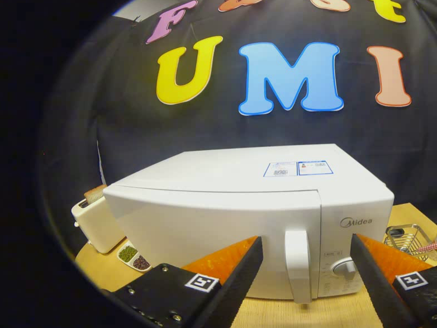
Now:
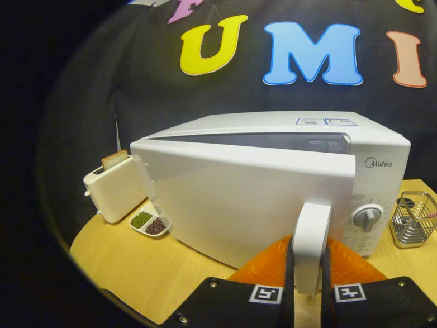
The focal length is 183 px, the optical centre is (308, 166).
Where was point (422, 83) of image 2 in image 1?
[406, 101]
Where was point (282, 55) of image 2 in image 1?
[258, 81]
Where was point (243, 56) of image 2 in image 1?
[219, 82]
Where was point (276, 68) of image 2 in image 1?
[252, 96]
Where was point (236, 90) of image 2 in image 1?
[212, 120]
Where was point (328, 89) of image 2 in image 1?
[307, 116]
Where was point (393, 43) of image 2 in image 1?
[374, 60]
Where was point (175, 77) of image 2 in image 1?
[152, 105]
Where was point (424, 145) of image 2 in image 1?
[411, 166]
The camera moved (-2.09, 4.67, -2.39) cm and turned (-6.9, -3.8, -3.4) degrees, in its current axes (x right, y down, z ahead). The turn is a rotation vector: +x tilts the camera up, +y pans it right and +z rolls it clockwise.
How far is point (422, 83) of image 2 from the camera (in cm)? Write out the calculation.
In image 1: (406, 101)
Lens distortion: too large to triangulate
Depth by eye ~ 53.2 cm
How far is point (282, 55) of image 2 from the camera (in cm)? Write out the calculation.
In image 1: (258, 81)
Lens distortion: too large to triangulate
Depth by eye ~ 51.8 cm
